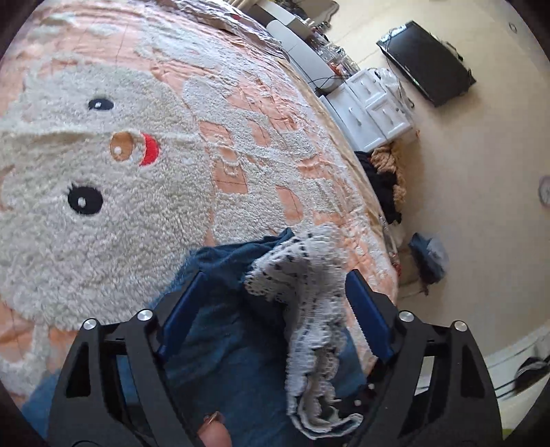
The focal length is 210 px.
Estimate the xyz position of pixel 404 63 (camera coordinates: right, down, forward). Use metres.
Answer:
(1.023, -1.230, 1.095)

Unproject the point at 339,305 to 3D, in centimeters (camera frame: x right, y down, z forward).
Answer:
(4.3, 5.8, 12.8)

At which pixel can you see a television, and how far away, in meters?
[426,75], 1.013 meters

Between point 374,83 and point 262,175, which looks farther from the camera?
point 374,83

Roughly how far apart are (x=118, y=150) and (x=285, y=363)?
0.234 meters

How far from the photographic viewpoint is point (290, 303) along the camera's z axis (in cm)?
15.0

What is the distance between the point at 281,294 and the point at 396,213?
121.6cm

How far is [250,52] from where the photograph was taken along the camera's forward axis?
0.493m

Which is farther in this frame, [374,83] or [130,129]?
[374,83]

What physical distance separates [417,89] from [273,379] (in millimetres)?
1900

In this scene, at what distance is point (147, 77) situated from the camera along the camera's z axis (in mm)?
191

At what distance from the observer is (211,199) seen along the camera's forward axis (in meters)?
0.195

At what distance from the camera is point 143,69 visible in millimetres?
191

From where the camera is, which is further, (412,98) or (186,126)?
(412,98)

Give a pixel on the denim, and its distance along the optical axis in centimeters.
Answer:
[223, 330], 13.2 centimeters

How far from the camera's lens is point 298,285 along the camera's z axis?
0.139 metres

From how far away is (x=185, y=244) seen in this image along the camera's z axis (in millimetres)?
158

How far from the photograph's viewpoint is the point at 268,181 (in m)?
0.274

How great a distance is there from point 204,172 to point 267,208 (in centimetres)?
8.6
